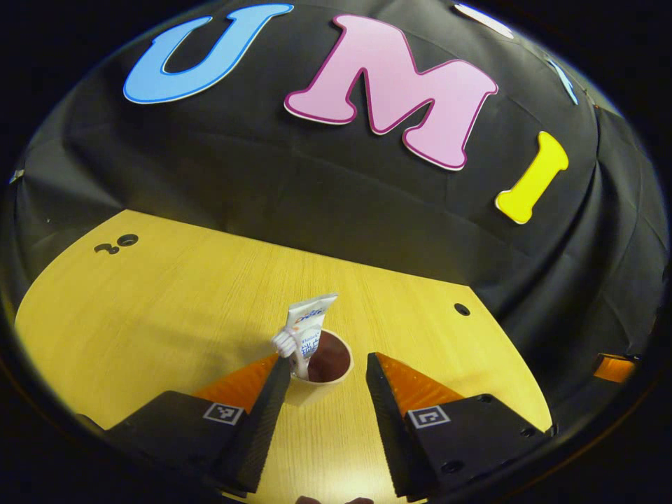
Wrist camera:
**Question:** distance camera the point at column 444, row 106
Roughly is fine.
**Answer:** Looks like 30 cm.

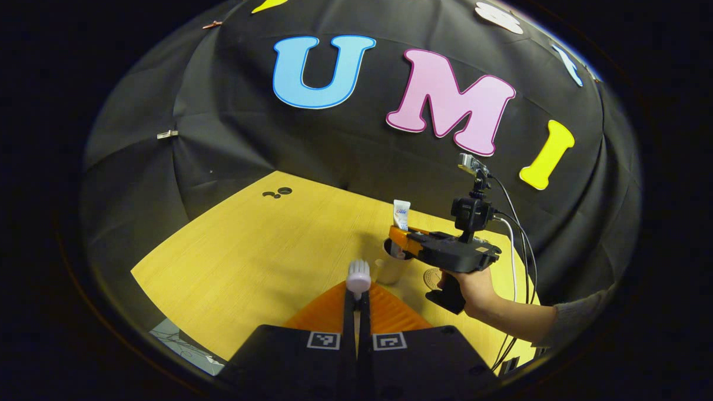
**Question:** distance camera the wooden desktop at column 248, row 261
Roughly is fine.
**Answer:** Looks like 36 cm.

